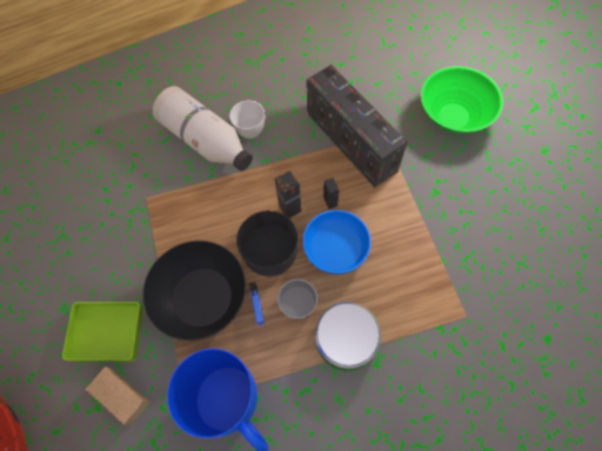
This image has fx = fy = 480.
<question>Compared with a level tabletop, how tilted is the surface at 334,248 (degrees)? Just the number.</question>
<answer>0</answer>
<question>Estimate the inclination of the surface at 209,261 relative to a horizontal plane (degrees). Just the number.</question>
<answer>51</answer>
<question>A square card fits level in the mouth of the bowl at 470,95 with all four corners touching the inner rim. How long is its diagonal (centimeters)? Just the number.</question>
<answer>11.7</answer>
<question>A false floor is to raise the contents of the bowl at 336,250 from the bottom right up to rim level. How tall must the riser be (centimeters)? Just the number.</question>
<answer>2.2</answer>
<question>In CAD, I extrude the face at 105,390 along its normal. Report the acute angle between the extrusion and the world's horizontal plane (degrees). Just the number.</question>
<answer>90</answer>
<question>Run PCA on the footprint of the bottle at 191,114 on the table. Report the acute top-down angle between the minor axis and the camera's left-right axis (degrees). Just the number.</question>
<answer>46</answer>
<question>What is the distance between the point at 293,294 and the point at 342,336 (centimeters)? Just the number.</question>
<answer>9.5</answer>
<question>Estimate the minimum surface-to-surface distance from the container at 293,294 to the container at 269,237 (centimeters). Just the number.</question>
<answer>2.1</answer>
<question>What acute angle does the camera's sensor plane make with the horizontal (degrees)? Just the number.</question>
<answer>24</answer>
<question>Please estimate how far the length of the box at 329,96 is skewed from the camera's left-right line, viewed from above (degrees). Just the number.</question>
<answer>54</answer>
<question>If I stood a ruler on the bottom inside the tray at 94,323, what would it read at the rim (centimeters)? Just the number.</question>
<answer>1.4</answer>
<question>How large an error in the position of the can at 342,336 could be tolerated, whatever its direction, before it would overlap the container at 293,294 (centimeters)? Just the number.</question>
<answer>1.2</answer>
